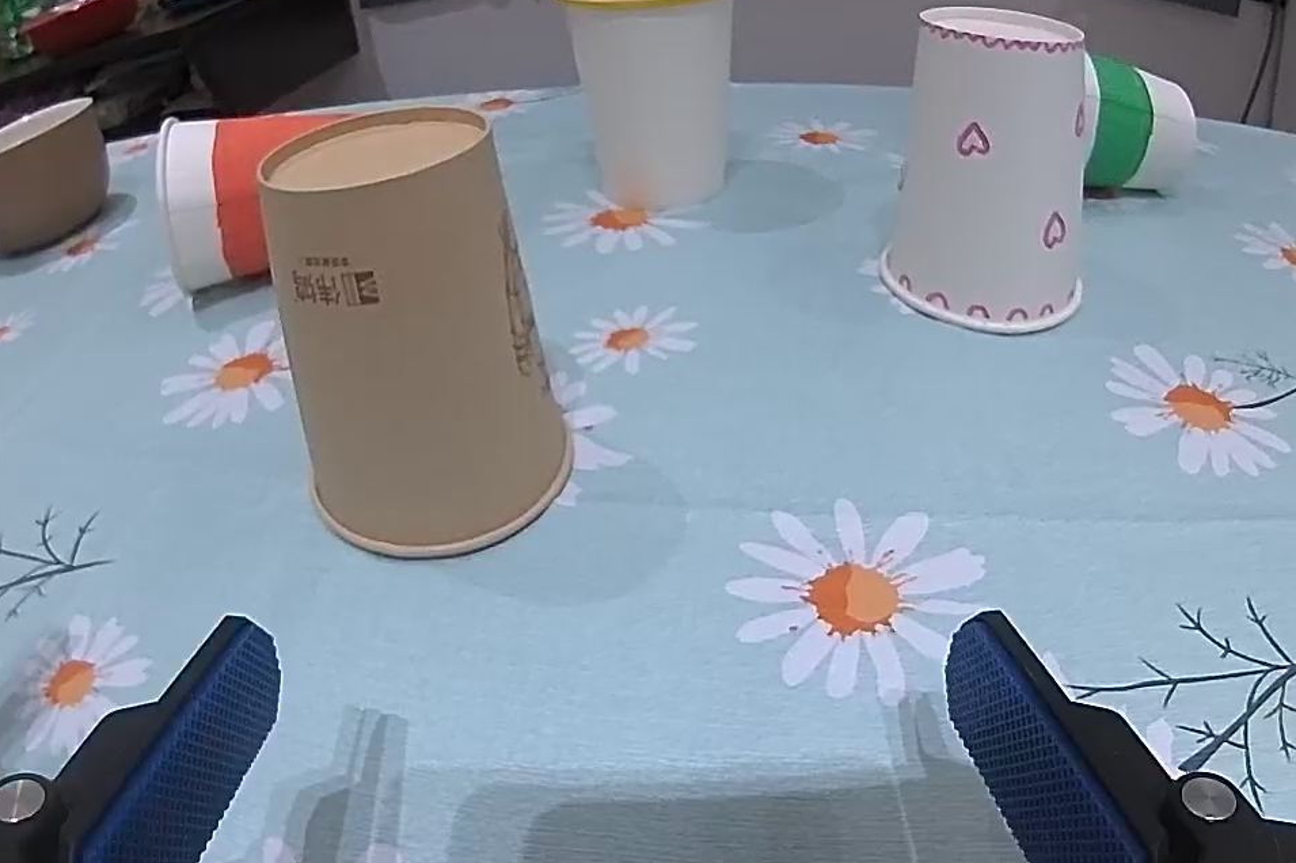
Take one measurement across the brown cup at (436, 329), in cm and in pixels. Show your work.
Physical size ≈ 5.5 cm
Edges: (288, 357), (532, 312)
Size in pixels = √((532 − 288)² + (357 − 312)²) = 248 px
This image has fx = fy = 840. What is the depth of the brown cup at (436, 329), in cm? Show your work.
Depth = focal length × physical size / size in pixels = 840 × 5.5 / 248 = 18.6 cm
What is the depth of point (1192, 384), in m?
0.209
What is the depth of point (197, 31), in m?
0.771
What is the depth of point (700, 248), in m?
0.303
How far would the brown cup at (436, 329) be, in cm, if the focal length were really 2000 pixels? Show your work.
Depth = focal length × physical size / size in pixels = 2000 × 5.5 / 248 = 44.4 cm
